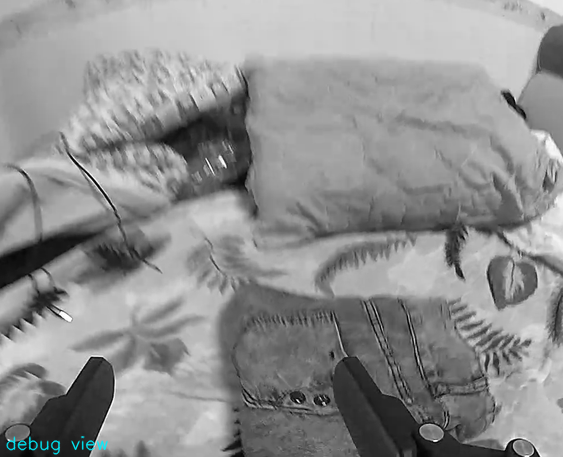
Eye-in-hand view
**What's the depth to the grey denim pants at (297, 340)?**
0.343 m.

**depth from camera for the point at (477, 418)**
0.260 m.

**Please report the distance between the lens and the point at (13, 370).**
0.320 m.

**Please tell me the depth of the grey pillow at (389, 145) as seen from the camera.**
0.592 m.

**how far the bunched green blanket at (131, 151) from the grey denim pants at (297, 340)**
0.466 m.

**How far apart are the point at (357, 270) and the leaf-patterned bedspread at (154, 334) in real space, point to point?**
0.313 m.

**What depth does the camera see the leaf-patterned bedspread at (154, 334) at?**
0.407 m.

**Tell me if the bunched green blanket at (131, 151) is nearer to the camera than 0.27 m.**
No.

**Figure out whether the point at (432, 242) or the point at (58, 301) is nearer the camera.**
The point at (58, 301).

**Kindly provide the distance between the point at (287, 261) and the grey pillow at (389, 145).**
0.273 m.

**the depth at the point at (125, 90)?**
0.605 m.

